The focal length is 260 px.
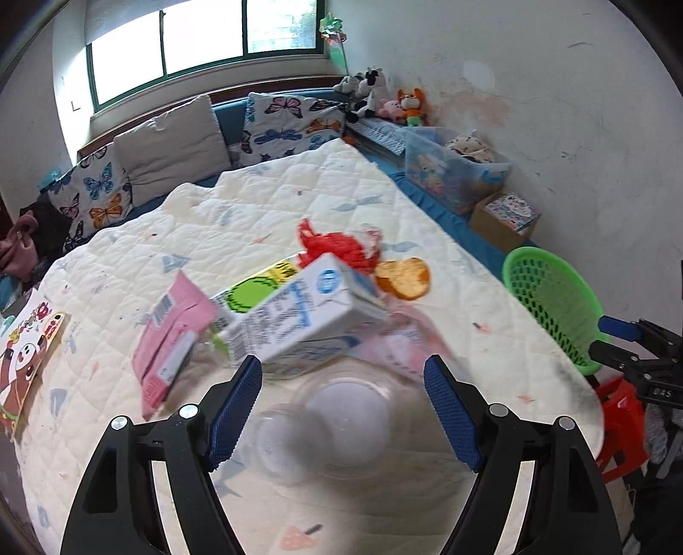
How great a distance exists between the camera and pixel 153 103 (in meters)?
1.210

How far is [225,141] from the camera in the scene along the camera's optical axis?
3.969ft

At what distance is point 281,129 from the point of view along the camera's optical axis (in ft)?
3.996

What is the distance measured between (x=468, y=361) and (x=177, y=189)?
1.798 ft

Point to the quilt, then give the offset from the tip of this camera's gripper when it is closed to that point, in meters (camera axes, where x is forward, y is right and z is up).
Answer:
(299, 201), offset (0.276, -0.066, 0.180)

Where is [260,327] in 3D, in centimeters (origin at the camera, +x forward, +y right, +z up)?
(16.9, -5.3, -2.5)

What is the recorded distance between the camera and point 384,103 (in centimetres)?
121.7

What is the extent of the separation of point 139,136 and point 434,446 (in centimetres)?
162.7

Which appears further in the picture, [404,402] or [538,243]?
[538,243]

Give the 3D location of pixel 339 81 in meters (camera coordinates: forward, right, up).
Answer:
(1.514, -0.007, 1.571)

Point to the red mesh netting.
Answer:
[342, 248]

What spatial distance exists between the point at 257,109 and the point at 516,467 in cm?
158.7

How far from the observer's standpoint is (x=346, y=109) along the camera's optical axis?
4.396 ft

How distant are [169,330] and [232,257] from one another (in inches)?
6.28

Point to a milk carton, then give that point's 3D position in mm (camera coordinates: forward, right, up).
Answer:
[305, 316], at (152, -20, -15)

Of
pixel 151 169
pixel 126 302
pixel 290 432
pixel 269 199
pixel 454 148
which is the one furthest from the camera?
pixel 151 169

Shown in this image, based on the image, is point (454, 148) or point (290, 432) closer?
point (290, 432)

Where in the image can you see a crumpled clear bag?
(401, 342)

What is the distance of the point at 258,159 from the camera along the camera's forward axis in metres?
1.232

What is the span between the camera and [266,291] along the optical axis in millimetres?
228

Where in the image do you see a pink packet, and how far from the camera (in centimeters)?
(171, 337), 17.9 centimeters

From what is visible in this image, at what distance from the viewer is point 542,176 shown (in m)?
0.735

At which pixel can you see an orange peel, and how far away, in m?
(406, 278), 0.281 m
